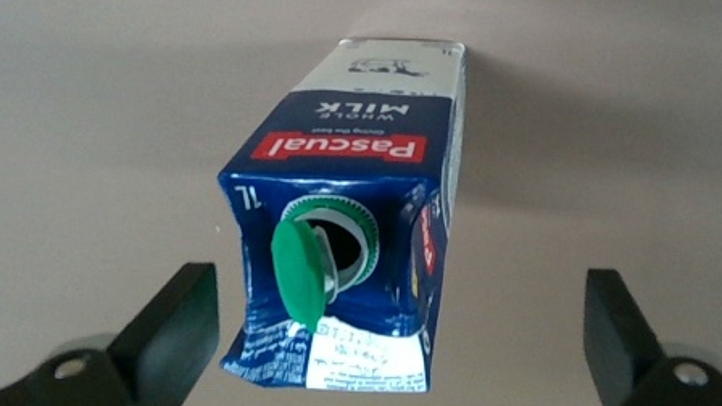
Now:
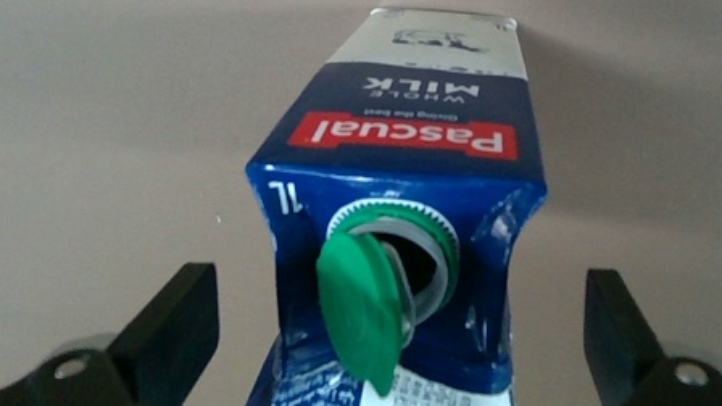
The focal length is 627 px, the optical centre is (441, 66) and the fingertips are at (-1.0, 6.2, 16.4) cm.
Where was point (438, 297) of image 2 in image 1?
[362, 267]
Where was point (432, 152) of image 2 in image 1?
[358, 158]
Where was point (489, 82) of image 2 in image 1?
[418, 102]
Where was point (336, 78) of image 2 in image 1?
[296, 103]
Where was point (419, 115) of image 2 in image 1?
[354, 131]
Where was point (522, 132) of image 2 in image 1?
[433, 141]
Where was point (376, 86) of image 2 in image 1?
[326, 109]
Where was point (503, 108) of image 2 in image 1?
[424, 123]
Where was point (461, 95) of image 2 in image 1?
[392, 114]
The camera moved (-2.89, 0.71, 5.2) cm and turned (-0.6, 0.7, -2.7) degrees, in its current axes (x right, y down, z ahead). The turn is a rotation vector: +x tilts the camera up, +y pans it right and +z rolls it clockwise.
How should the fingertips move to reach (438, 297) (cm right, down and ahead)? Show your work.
Same point in image 1: (362, 267)
Lens distortion: small
Without the rotation = (362, 267) rotated by (0.6, -0.7, 2.7) degrees = (345, 256)
Parallax in x = 345 - 438 = -93 px
Pixels from centre = 345 - 441 = -96 px
Depth = (focal length * move right - pixels from centre * move ahead) / parallax = (627 * (-2.89) - (-96) * 5.2) / (-93) = (-1812.03 - (-499.2)) / (-93) = -1312.83 / (-93) = 14.1 cm
Right of the camera = (x - centre x) * depth / focal length = (438 - 441) * 14.1 / 627 = -0.1 cm
Down from the camera = (y - centre y) * depth / focal length = (297 - 66) * 14.1 / 627 = 5.2 cm
From the fingertips = (right, down, depth) - fingertips = (-0.1, 5.2, 14.1) - (-1.0, 6.2, 16.4) = (0.9, -1.0, -2.3) cm
Would closing now pinch that exact spot? maybe
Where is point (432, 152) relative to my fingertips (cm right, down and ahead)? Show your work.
Same point in image 1: (358, 158)
Lens distortion: small
Without the rotation = (358, 158) rotated by (0.6, -0.7, 2.7) degrees = (346, 147)
Parallax in x = 346 - 432 = -86 px
Pixels from centre = 346 - 441 = -95 px
Depth = (focal length * move right - pixels from centre * move ahead) / parallax = (627 * (-2.89) - (-95) * 5.2) / (-86) = (-1812.03 - (-494)) / (-86) = -1318.03 / (-86) = 15.3 cm
Right of the camera = (x - centre x) * depth / focal length = (432 - 441) * 15.3 / 627 = -0.2 cm
Down from the camera = (y - centre y) * depth / focal length = (152 - 66) * 15.3 / 627 = 2.1 cm
From the fingertips = (right, down, depth) - fingertips = (-0.2, 2.1, 15.3) - (-1.0, 6.2, 16.4) = (0.8, -4.1, -1.1) cm
Would closing now pinch that exact spot? no
